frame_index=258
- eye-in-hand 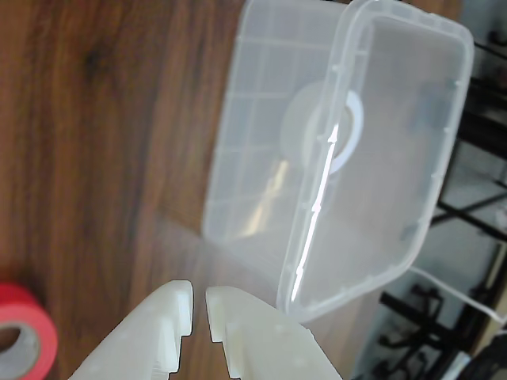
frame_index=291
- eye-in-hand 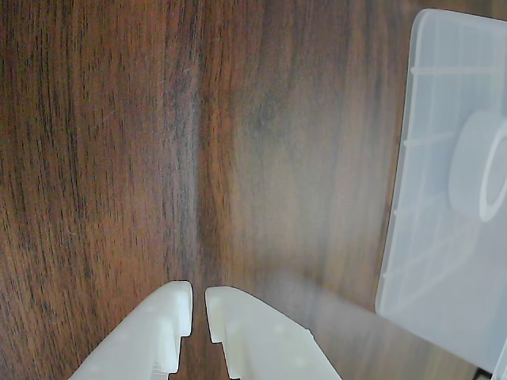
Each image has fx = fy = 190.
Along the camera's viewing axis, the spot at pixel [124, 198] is 11 cm out.
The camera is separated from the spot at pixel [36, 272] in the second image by 10 cm.
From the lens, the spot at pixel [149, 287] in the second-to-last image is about 20 cm away.
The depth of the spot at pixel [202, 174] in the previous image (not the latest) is 20 cm.
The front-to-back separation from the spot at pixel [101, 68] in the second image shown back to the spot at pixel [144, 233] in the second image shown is 2 cm.
